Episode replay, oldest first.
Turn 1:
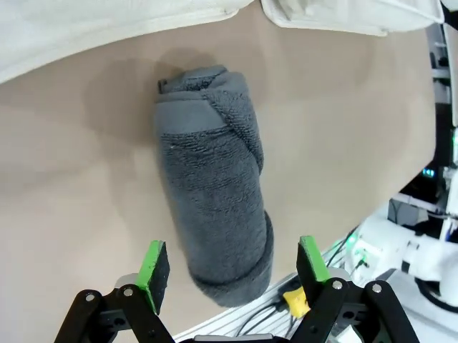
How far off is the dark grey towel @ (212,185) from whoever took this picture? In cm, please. 18.1 centimetres.
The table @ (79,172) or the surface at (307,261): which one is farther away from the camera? It would be the table @ (79,172).
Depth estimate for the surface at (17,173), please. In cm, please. Its depth is about 16.3 centimetres.
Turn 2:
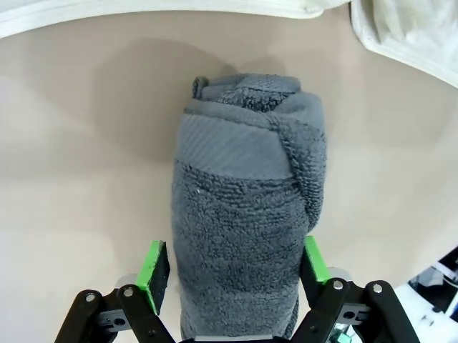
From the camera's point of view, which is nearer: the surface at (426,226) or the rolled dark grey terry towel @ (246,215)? The rolled dark grey terry towel @ (246,215), it seems.
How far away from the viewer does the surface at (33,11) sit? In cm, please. Its depth is about 9.7 centimetres.
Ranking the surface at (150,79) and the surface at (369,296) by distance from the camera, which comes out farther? The surface at (150,79), it's more distant.
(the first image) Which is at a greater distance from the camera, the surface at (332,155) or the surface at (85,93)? That would be the surface at (332,155).
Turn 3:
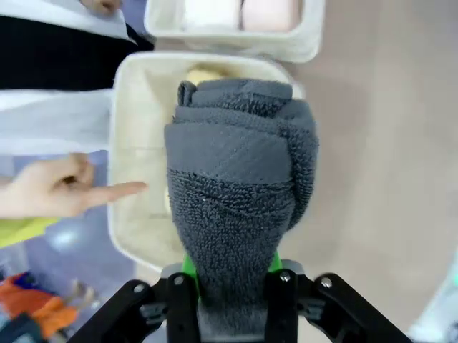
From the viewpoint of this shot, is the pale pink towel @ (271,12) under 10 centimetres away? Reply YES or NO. NO
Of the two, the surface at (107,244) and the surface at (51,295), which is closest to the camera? The surface at (107,244) is closer to the camera.
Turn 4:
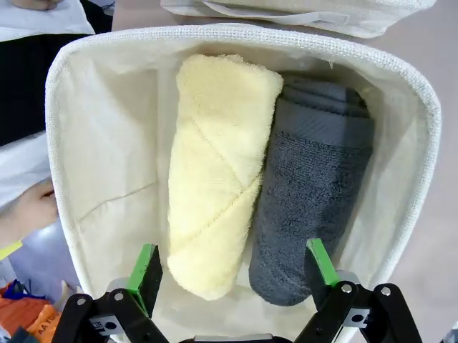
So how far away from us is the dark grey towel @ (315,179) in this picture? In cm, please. Maybe 17.7 centimetres.
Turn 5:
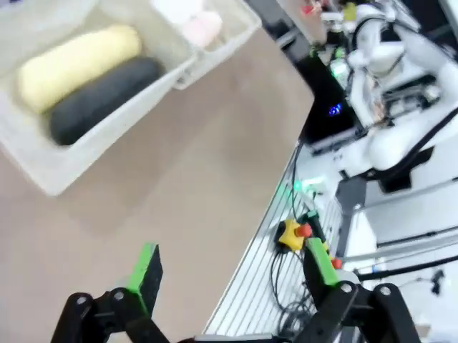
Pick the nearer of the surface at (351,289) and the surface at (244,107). Going with the surface at (351,289).
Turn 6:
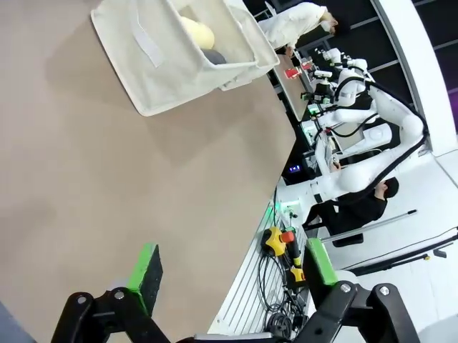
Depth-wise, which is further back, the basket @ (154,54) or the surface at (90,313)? The basket @ (154,54) sits farther back.
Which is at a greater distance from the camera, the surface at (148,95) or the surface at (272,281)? Probably the surface at (272,281).
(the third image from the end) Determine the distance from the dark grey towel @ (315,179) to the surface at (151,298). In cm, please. About 13.1 centimetres.
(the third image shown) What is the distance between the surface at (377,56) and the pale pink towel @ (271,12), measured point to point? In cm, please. It's about 16.8 centimetres.
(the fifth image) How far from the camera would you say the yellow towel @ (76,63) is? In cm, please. That's 30.2 centimetres.
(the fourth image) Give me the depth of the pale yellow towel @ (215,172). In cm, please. Estimated at 19.8 centimetres.
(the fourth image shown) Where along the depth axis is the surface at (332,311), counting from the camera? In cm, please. Around 8.1 centimetres.
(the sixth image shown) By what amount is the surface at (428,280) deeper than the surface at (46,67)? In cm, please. 168.0 centimetres farther.
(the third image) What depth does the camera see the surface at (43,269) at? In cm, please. About 230.6 centimetres from the camera.
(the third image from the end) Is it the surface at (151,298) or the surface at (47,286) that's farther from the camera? It would be the surface at (47,286).
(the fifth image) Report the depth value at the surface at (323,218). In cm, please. About 102.0 centimetres.
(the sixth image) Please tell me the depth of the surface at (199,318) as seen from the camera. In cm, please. 34.3 centimetres from the camera.
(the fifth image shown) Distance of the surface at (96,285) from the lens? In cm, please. About 30.2 centimetres from the camera.
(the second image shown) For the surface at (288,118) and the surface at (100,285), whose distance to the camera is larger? The surface at (100,285) sits farther back.
